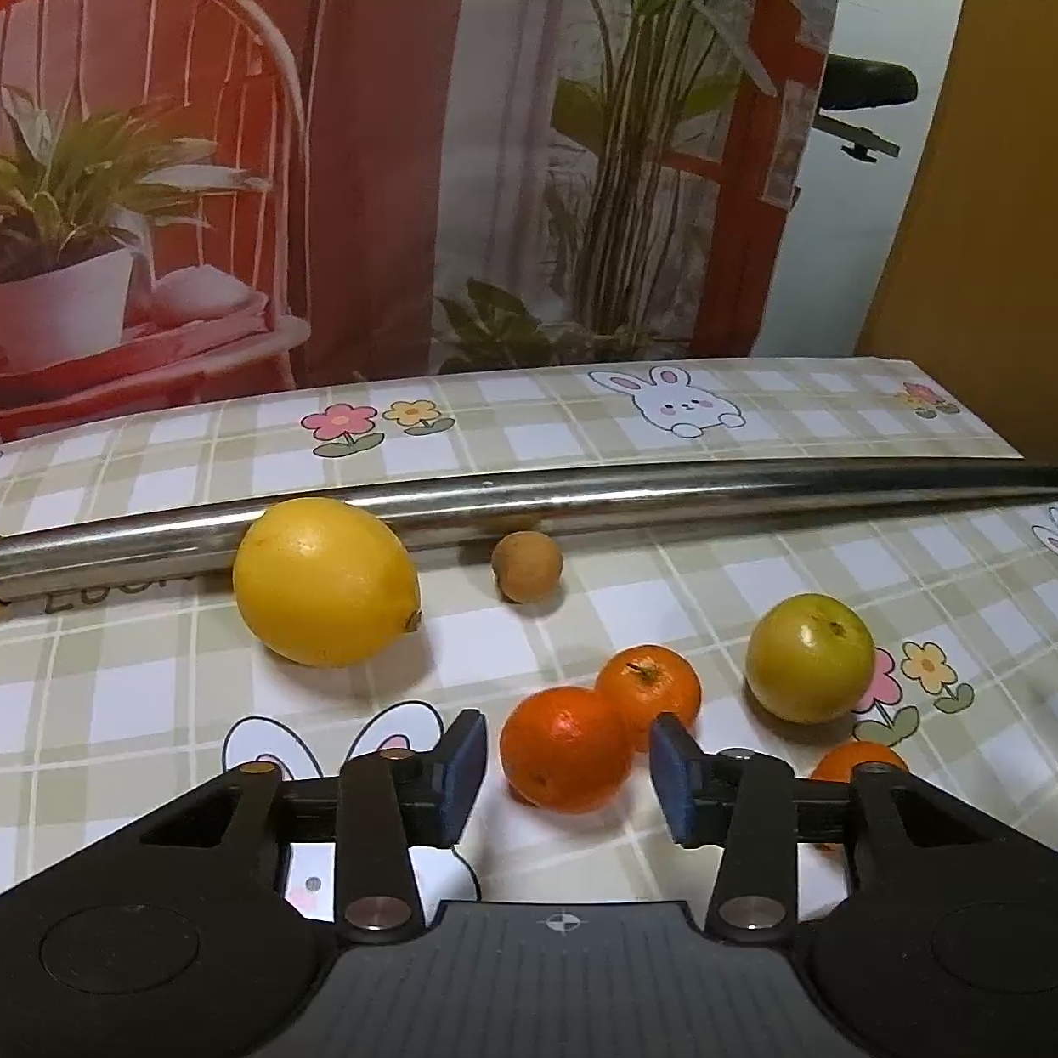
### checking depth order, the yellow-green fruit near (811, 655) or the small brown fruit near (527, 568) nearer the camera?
the yellow-green fruit

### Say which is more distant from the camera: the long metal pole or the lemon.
the long metal pole

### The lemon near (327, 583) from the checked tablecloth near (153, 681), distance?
8.3 cm

